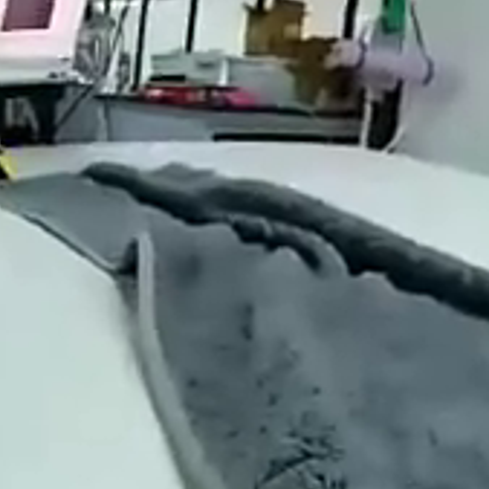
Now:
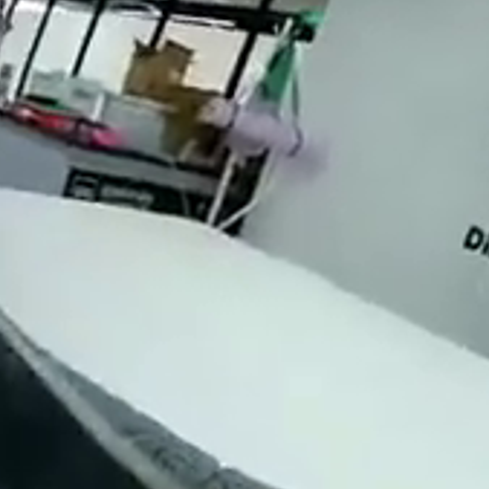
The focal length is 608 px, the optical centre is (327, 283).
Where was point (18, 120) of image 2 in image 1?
[149, 100]
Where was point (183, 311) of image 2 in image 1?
[379, 201]
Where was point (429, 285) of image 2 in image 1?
out of view
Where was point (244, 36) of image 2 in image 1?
out of view
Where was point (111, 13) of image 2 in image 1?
out of view
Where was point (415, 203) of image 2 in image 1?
out of view
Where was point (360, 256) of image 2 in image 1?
out of view
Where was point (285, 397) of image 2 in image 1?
out of view
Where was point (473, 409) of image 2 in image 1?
out of view
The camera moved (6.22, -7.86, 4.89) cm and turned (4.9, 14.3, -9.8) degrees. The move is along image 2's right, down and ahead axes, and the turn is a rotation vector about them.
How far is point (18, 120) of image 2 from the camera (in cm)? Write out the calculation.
In image 1: (149, 100)
Lens distortion: too large to triangulate
Estimated depth ~ 241.9 cm
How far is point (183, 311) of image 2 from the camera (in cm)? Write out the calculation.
In image 1: (379, 201)
Lens distortion: small
Corrected for the turn = (379, 201) rotated by (-4.9, -14.3, 9.8) degrees = (236, 250)
Shift in y = 250 - 311 = -61 px
Pixels from centre = 250 - 283 = -33 px
Depth = (focal length * move down - pixels from centre * move ahead) / shift = (608 * (-7.86) - (-33) * 4.89) / (-61) = (-4778.88 - (-161.37)) / (-61) = -4617.51 / (-61) = 75.7 cm
